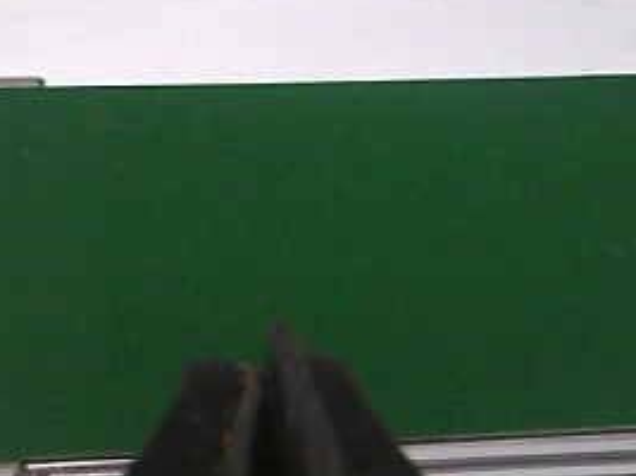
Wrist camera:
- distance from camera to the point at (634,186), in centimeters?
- About 40.2 centimeters.
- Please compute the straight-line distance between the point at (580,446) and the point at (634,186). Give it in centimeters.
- About 10.5 centimeters.
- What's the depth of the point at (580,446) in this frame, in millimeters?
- About 337 millimeters.
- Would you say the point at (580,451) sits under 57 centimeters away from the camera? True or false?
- True.
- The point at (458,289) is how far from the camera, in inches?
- About 14.3 inches.
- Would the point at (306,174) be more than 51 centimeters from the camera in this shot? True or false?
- False.
